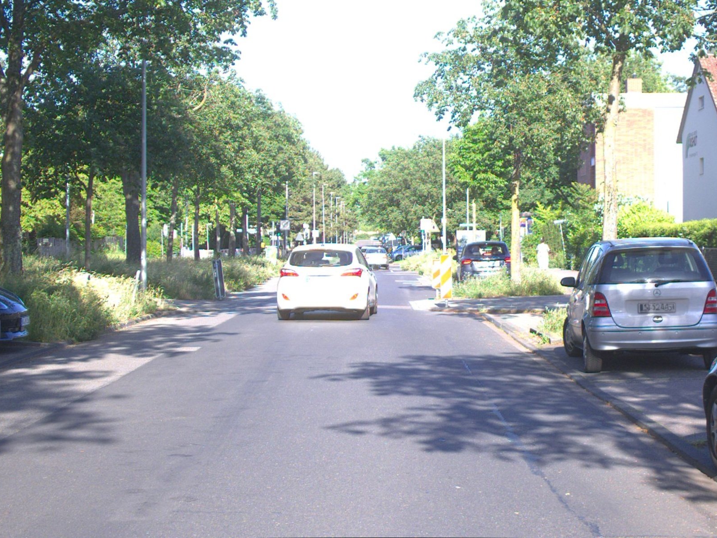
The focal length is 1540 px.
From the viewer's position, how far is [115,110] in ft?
135

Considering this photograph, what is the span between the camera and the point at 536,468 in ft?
35.2

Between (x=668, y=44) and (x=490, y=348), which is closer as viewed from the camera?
(x=490, y=348)

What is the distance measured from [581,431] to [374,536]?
4.99 metres

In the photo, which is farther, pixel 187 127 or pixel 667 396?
pixel 187 127

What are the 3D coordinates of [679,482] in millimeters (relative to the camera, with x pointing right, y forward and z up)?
(2146, 10233, -1414)

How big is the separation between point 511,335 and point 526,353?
4507 millimetres

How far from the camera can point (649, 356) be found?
66.6ft

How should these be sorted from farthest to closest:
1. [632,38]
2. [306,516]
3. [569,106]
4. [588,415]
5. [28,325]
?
[569,106] > [632,38] > [28,325] > [588,415] > [306,516]

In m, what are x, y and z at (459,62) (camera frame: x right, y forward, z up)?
(2.87, 43.41, 5.80)

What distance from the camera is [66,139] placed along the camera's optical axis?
133 ft

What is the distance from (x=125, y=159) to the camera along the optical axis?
40.5 metres

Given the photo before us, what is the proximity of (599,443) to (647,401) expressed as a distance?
308 cm

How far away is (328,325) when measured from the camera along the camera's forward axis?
88.5 feet

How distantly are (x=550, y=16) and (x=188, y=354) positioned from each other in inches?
282

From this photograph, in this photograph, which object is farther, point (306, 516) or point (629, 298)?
point (629, 298)

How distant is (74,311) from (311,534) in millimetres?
16827

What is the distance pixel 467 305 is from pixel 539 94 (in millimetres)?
6383

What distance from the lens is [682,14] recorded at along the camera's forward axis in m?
22.3

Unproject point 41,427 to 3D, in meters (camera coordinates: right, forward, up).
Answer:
(-2.65, 12.92, -1.32)

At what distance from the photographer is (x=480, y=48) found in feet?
137

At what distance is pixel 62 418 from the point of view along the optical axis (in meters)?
13.6

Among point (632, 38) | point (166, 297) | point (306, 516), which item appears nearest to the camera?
point (306, 516)
